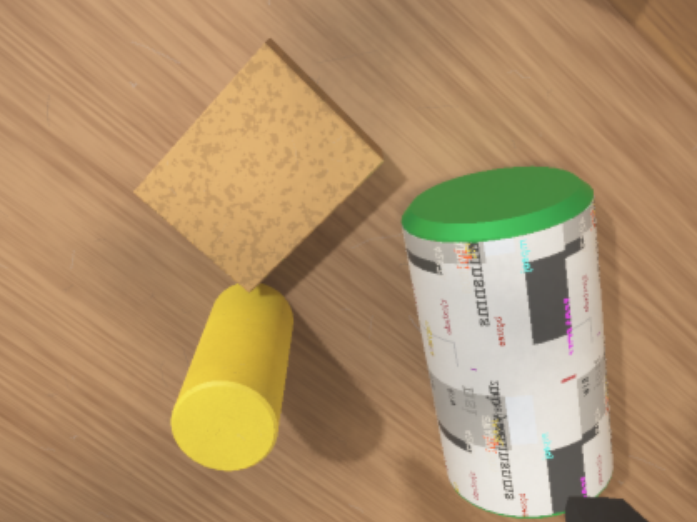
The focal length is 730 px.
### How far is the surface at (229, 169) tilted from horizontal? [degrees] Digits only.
0

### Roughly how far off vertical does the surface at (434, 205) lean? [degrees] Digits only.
0

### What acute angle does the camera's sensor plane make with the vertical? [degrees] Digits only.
69

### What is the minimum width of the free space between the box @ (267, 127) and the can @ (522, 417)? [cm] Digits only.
2

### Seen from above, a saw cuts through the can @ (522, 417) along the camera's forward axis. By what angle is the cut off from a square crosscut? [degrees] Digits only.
78

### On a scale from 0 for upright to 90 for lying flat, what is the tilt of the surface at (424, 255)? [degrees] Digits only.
32

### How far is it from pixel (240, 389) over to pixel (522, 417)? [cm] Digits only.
10

